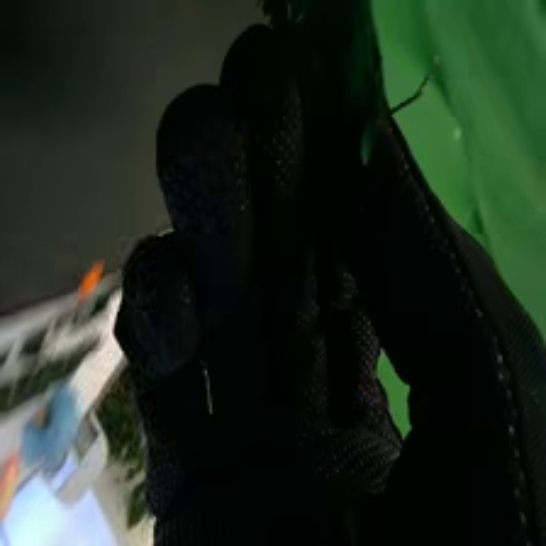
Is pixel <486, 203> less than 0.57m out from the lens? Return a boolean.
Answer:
False
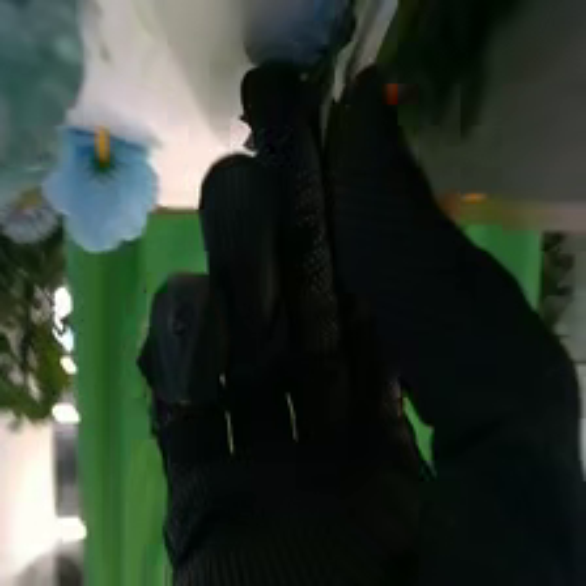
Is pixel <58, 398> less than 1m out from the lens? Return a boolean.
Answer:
False
